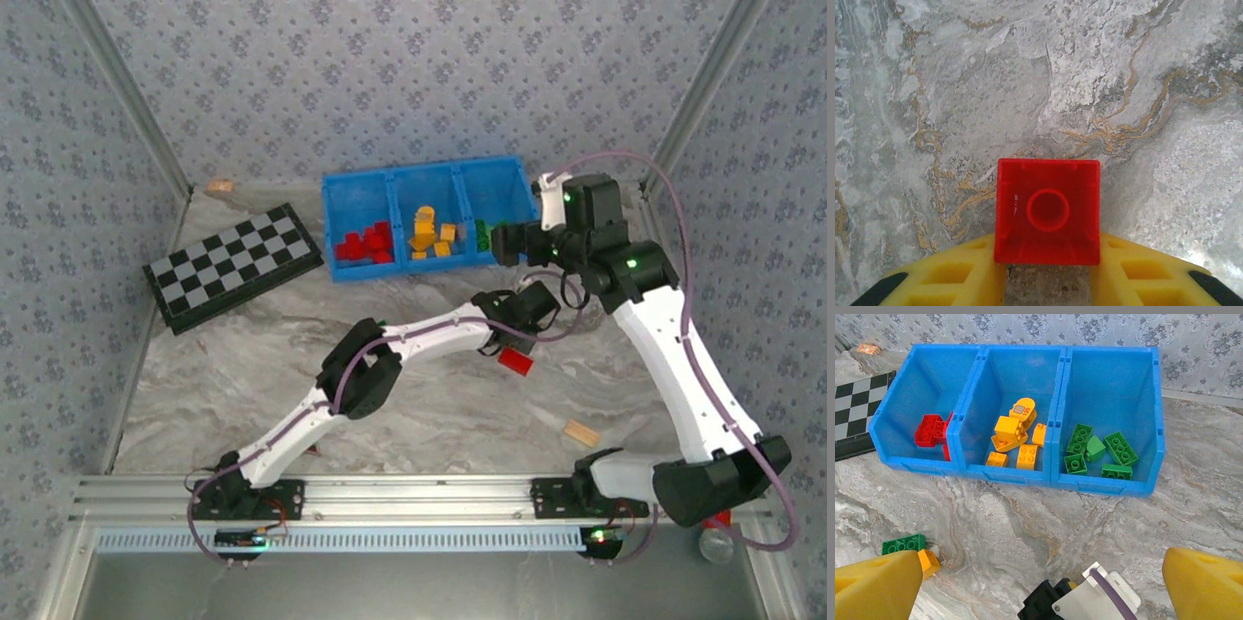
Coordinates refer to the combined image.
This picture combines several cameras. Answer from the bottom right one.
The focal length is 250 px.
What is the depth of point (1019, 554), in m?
0.397
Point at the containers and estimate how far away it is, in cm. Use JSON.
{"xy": [1115, 384], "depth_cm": 47.4}
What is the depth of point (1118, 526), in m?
0.400
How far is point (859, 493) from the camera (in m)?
0.480
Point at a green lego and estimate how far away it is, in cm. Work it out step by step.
Location: (903, 543)
Opposite edges: (882, 546), (926, 541)
Apparent span = √((926 - 882)² + (546 - 541)²) = 44 px
True span ≈ 7.0 cm
Depth = focal length · true span / apparent span = 250 · 7.0 / 44 = 39.8 cm
